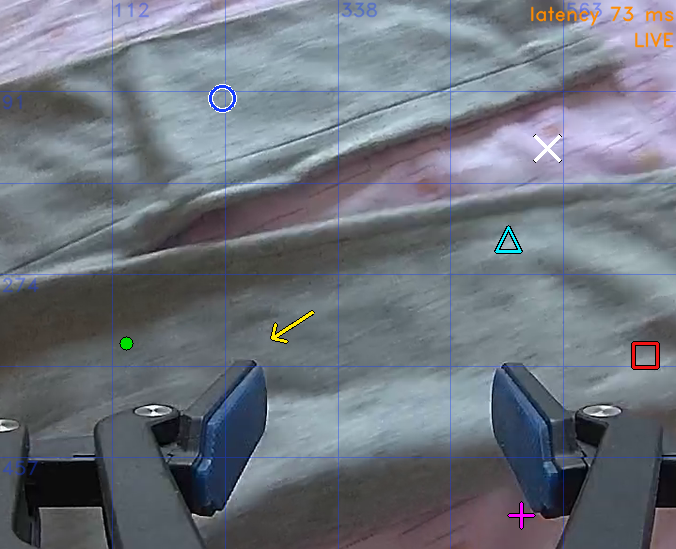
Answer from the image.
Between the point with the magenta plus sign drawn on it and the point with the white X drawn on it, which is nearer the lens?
the point with the magenta plus sign drawn on it
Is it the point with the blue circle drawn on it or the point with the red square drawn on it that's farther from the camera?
the point with the blue circle drawn on it
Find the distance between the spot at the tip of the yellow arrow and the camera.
0.317 meters
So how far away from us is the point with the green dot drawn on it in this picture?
0.321 meters
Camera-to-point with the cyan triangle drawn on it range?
0.326 meters
